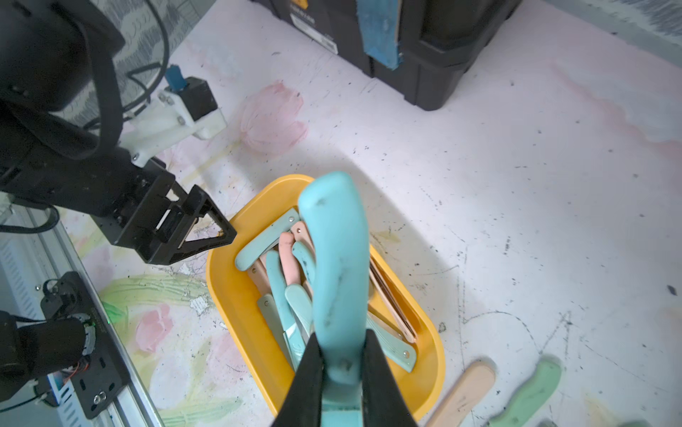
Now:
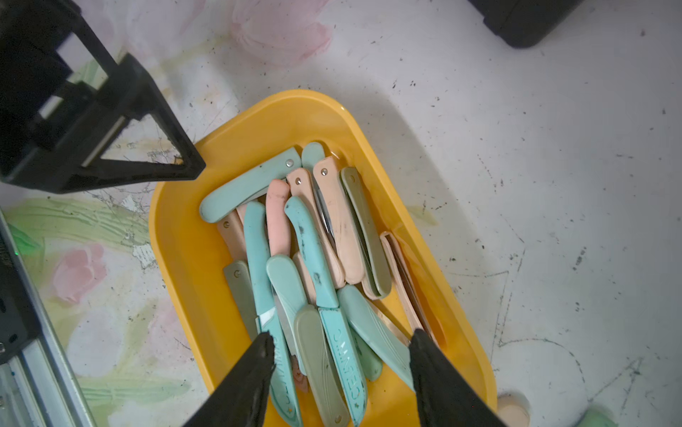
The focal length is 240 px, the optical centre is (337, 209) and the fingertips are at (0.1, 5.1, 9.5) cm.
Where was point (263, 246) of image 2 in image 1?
[281, 280]
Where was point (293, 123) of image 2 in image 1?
[290, 192]
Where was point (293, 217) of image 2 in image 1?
[298, 256]
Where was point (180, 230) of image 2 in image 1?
[225, 279]
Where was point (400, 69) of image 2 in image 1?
[356, 140]
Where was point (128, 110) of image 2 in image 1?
[198, 214]
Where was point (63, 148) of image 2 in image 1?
[171, 240]
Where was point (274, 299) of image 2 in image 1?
[294, 316]
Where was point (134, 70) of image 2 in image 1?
[200, 194]
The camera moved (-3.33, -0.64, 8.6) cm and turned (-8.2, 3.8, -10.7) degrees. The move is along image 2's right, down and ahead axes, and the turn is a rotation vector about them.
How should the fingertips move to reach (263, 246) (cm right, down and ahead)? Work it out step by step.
Match in image 1: (281, 280)
Lens distortion: small, but non-square pixels can throw off triangulation
Depth ≈ 19.7 cm
Right of the camera ≈ -6.1 cm
Down from the camera ≈ 2.8 cm
Offset = (right, down, depth) - fingertips = (-6.1, 2.8, 19.7) - (0.1, 5.1, 9.5) = (-6.2, -2.3, 10.2) cm
Would the fingertips close on that exact spot? no
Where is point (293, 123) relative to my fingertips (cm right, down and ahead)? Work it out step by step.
Match in image 1: (290, 192)
Lens distortion: small, but non-square pixels can throw off triangulation
Depth ≈ 19.2 cm
Right of the camera ≈ -3.5 cm
Down from the camera ≈ -6.4 cm
Offset = (right, down, depth) - fingertips = (-3.5, -6.4, 19.2) - (0.1, 5.1, 9.5) = (-3.6, -11.5, 9.7) cm
Would the fingertips close on that exact spot? no
